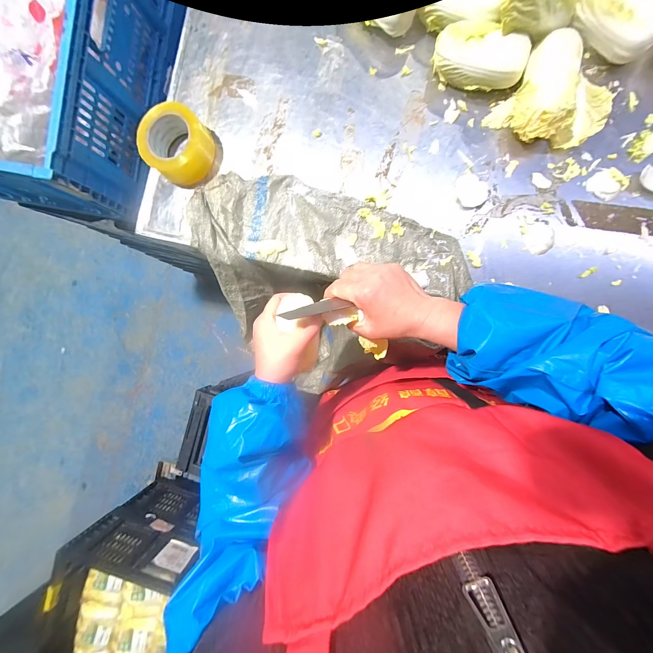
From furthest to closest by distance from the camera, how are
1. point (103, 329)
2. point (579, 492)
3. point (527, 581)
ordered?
point (103, 329) > point (579, 492) > point (527, 581)

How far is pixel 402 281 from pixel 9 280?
6.290 ft

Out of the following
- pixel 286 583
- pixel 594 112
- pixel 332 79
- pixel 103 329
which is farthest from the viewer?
pixel 103 329

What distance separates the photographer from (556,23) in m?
0.412

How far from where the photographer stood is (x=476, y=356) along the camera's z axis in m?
0.282

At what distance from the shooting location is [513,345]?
283 millimetres

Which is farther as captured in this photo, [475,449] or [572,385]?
[572,385]

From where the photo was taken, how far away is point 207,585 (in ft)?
0.831

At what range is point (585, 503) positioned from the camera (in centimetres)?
16.4

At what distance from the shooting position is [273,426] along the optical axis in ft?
1.014

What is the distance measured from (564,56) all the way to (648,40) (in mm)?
110

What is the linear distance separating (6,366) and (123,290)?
70.1 centimetres

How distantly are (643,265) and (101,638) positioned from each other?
5.364 ft

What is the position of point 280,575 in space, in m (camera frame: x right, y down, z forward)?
(-0.031, 0.167, 0.196)

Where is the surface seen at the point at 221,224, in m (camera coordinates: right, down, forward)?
(-0.191, -0.186, 0.536)

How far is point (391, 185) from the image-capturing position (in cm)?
49.8

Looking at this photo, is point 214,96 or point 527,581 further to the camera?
point 214,96

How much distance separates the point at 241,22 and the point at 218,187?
0.293 meters

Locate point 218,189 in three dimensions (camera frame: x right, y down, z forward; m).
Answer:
(-0.196, -0.248, 0.531)

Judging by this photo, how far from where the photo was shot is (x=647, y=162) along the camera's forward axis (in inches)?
17.11

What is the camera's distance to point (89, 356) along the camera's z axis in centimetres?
138.4

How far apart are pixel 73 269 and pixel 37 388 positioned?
656mm

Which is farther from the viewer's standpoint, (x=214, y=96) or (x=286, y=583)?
(x=214, y=96)
